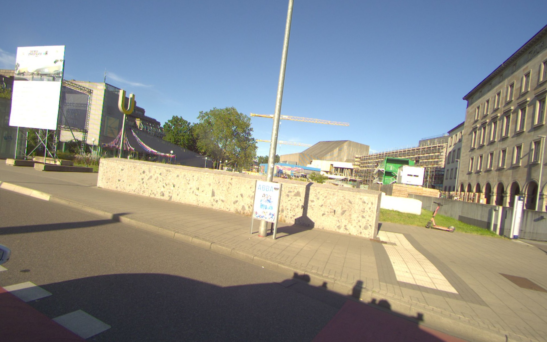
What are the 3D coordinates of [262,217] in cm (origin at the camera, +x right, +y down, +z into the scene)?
(-28, 88, 660)

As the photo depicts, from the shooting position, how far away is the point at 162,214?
783 centimetres

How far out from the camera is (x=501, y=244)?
1080 centimetres

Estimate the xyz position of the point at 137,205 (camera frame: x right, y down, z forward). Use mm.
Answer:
(-4310, 813, 8812)

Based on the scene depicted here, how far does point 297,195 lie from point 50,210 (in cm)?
696

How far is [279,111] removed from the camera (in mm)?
6587

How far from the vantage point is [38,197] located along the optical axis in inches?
337

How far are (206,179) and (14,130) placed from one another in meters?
19.3

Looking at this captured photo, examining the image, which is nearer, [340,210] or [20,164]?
[340,210]

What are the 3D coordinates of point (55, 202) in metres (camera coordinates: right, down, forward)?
(-6.40, 0.67, 8.19)

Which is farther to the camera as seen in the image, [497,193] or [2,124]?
[497,193]

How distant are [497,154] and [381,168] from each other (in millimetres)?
34067

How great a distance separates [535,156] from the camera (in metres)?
29.9

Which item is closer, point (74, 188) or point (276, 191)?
point (276, 191)

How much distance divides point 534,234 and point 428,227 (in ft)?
30.0

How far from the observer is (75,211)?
744 centimetres

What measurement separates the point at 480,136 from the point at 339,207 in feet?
154

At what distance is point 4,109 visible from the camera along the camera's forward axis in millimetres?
19763

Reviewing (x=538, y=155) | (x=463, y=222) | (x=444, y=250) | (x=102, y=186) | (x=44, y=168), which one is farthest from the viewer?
(x=538, y=155)

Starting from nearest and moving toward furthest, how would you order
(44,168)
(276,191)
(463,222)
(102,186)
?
(276,191), (102,186), (44,168), (463,222)

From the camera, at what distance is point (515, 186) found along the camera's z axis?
3359 centimetres

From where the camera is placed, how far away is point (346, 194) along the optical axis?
30.2ft

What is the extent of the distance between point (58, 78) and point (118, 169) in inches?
337
